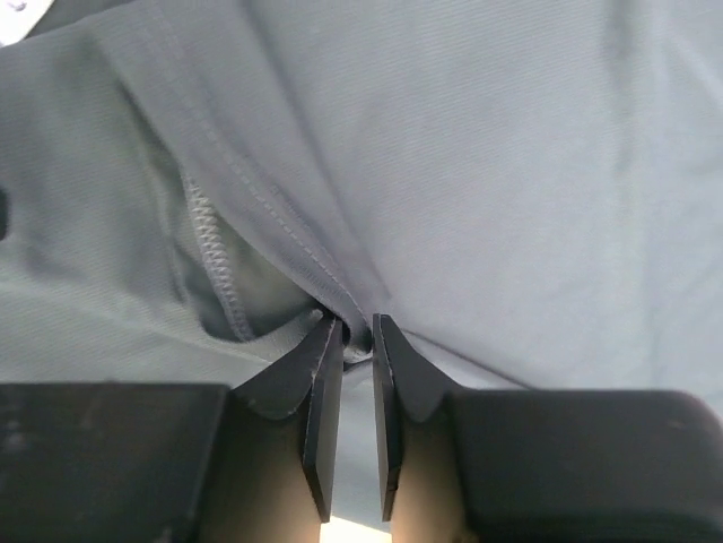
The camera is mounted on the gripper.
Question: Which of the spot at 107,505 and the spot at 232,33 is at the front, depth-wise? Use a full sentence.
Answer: Of the spot at 232,33 and the spot at 107,505, the one nearer the lens is the spot at 107,505.

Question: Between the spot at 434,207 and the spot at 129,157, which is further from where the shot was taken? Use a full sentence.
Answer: In this photo, of the spot at 129,157 and the spot at 434,207, the more distant one is the spot at 434,207.

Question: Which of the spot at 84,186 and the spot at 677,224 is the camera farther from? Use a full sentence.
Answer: Comparing the spot at 84,186 with the spot at 677,224, the object at greater depth is the spot at 677,224.

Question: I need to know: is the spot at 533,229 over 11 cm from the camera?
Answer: Yes

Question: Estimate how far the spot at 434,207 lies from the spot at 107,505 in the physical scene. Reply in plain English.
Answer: Straight-line distance, the spot at 107,505 to the spot at 434,207: 15.8 cm.

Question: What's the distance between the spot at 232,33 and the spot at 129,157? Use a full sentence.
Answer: Between the spot at 232,33 and the spot at 129,157, the distance is 5.0 cm.

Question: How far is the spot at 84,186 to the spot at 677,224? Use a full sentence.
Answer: Measured point to point, the spot at 84,186 and the spot at 677,224 are 25.3 cm apart.

